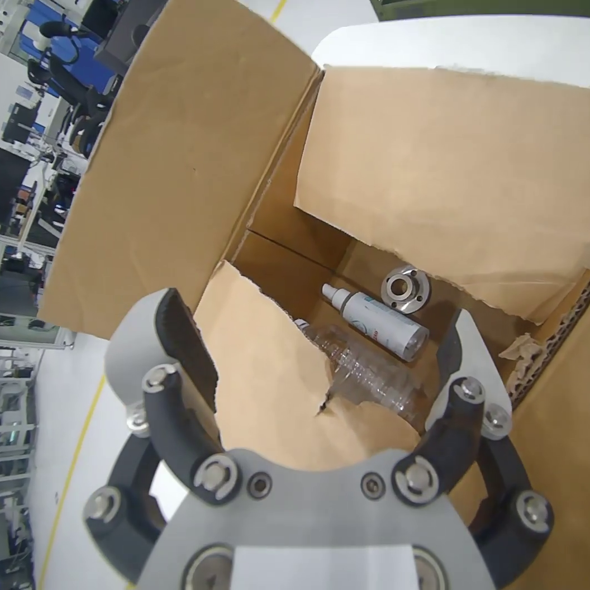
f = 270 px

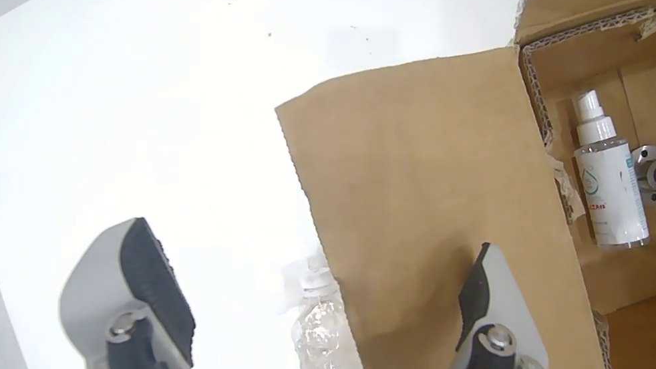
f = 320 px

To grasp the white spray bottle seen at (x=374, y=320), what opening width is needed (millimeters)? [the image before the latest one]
39 mm
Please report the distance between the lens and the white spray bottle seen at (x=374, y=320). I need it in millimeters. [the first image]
288 mm
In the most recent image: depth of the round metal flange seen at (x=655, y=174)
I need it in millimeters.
270 mm
